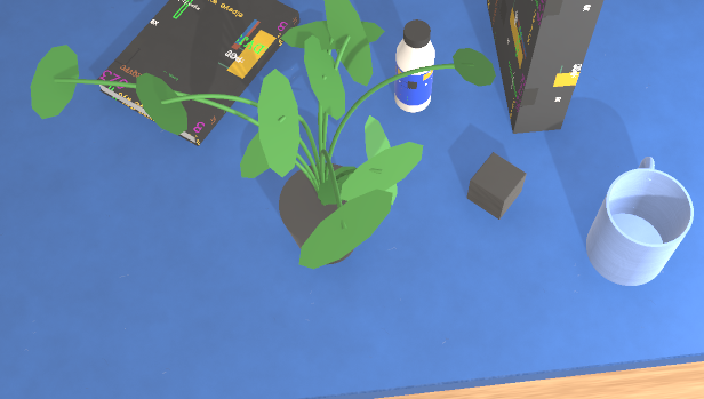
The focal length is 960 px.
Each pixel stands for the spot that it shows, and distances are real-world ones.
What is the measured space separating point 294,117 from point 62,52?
0.712ft

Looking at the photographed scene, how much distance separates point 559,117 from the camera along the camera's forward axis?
1.135 m

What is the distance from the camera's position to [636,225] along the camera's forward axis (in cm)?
109.8

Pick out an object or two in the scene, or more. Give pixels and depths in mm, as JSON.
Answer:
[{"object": "mug", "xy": [645, 220], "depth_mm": 1101}, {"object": "book", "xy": [204, 46], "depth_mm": 1200}, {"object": "bottle", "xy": [410, 57], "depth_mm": 1084}, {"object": "box", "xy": [544, 8], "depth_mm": 944}]

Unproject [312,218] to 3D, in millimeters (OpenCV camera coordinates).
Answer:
(-41, 20, 1018)

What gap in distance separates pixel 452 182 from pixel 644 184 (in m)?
0.222

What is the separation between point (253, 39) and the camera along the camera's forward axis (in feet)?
3.950

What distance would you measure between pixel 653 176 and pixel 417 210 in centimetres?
26.8

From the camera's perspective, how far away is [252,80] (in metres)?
1.201

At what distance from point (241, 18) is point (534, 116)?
38.7 cm

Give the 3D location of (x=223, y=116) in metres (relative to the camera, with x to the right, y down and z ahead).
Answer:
(-0.156, -0.101, 1.180)

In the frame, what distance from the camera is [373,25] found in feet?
2.903

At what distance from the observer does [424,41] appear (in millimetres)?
1063

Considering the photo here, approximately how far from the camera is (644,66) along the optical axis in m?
1.202

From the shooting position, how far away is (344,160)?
3.769 feet
